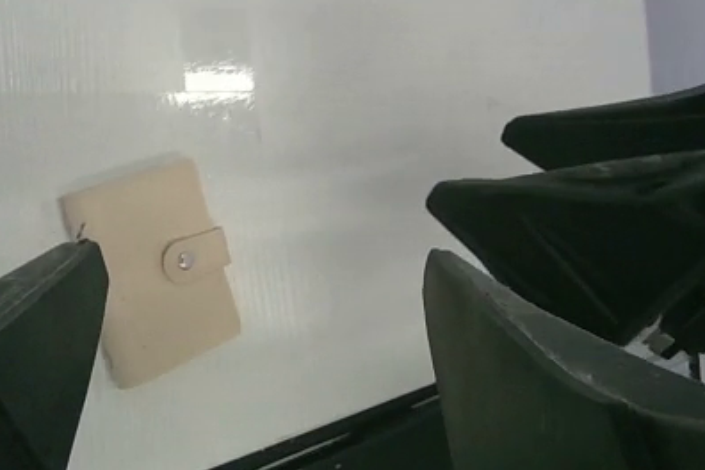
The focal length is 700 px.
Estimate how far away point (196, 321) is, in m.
0.384
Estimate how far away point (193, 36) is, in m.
0.399
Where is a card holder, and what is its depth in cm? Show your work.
Pixel: (152, 292)
Edges: (124, 167), (185, 363)
Size in the image = sqrt((185 - 124)**2 + (363 - 167)**2) = 205 px
Physical size ~ 11.1 cm
Depth = focal length * physical size / size in the image = 700 * 11.1 / 205 = 37.9 cm
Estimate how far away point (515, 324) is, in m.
0.097
